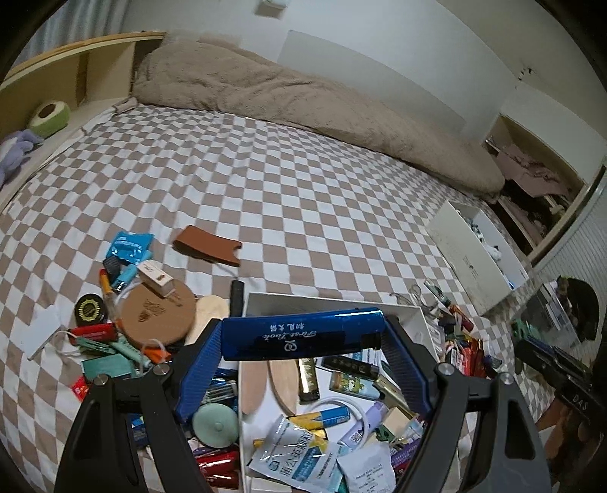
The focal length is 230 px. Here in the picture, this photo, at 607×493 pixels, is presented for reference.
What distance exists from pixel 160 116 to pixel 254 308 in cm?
73.7

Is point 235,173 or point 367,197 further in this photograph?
point 367,197

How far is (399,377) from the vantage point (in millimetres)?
83

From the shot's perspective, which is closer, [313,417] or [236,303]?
[313,417]

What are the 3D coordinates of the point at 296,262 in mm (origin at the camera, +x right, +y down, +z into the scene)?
(-6, 8, 382)

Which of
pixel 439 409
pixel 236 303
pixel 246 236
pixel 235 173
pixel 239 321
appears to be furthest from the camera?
pixel 235 173

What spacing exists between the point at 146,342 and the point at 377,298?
351 mm

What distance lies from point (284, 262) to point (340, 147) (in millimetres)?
629

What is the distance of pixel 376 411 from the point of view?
23.7cm

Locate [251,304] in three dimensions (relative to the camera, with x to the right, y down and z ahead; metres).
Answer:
(-0.060, 0.057, 0.273)

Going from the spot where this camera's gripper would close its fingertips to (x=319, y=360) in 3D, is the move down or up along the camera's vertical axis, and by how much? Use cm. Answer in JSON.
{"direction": "down", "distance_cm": 9.6}

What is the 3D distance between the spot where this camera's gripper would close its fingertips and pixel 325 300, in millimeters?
164

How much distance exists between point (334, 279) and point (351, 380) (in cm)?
17.0

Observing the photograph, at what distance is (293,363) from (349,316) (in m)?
0.18

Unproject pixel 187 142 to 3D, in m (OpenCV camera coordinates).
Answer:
(-0.303, -0.310, 0.518)

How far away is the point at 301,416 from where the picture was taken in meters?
0.21

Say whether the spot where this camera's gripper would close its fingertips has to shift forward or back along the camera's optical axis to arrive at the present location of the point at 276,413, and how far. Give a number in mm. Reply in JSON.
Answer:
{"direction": "forward", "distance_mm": 86}

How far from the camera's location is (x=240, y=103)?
715 mm

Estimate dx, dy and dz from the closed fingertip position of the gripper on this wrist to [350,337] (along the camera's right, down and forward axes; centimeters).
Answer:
(2.4, 0.3, -2.6)

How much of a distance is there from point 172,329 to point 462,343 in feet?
1.60

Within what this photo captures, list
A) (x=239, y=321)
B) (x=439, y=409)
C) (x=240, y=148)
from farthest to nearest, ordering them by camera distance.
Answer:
(x=240, y=148), (x=239, y=321), (x=439, y=409)

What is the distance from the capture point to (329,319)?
106 millimetres

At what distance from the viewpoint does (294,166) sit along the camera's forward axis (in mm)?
591

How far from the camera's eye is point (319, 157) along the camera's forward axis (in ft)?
2.21

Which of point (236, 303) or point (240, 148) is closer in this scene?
point (236, 303)

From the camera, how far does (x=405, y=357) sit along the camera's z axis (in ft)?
0.26

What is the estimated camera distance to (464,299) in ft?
1.54
